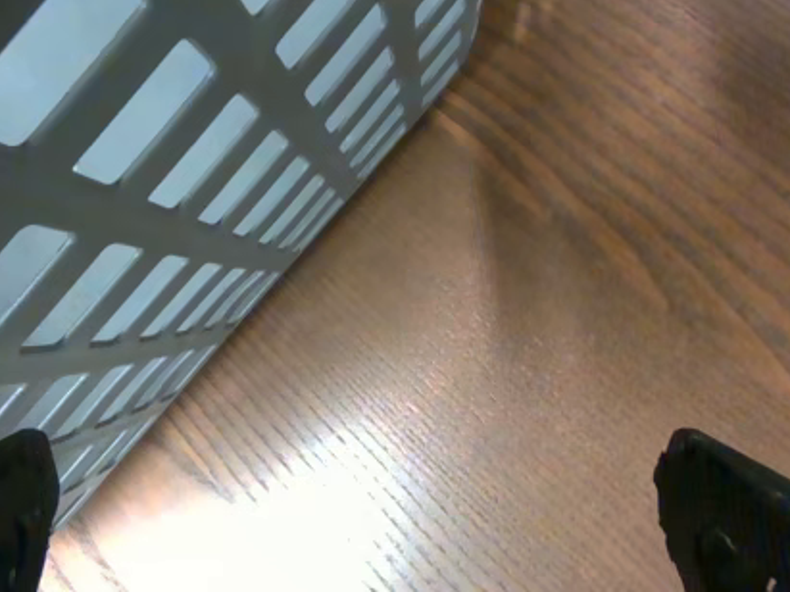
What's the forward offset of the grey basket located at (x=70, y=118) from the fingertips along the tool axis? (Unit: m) Estimated 0.010 metres.
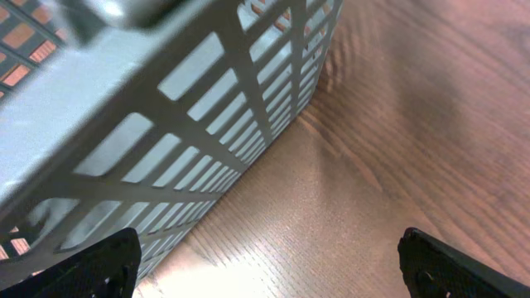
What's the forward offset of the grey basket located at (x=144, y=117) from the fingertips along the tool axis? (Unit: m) Estimated 0.011 metres.
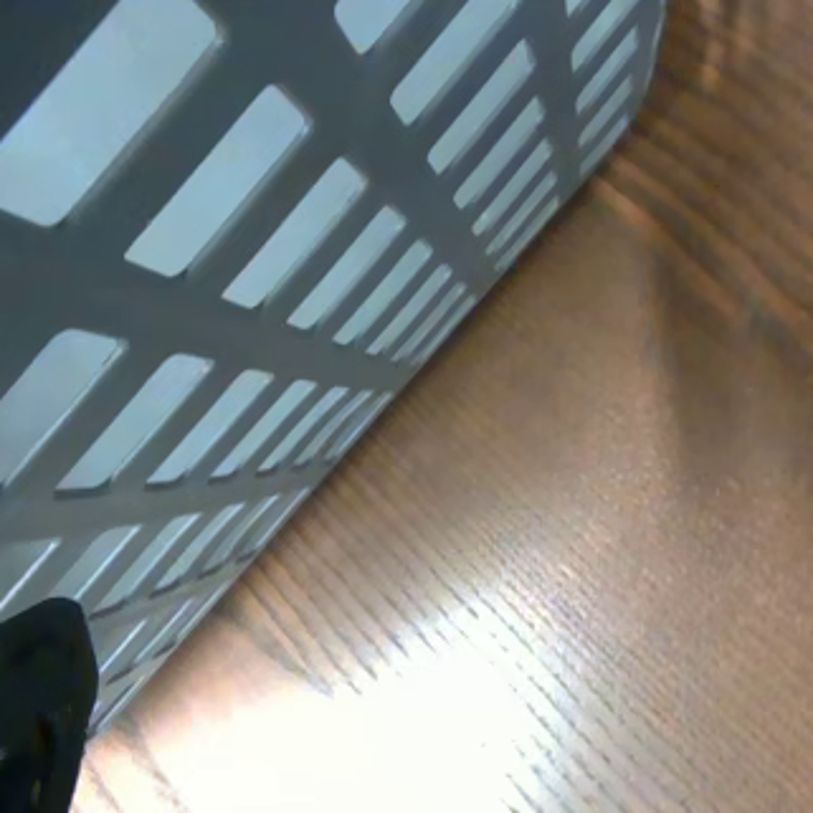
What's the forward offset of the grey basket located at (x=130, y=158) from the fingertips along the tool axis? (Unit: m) Estimated 0.009 metres.
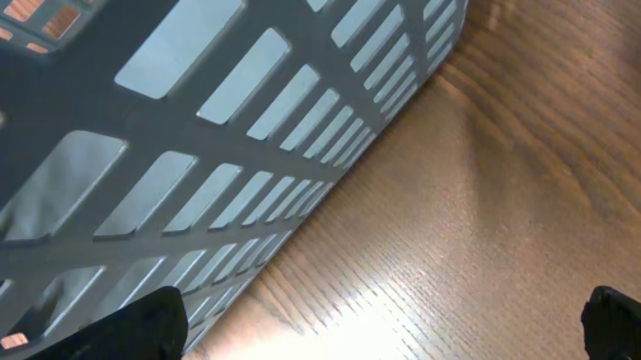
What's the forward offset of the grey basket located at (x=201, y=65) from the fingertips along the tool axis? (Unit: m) Estimated 0.010 metres.
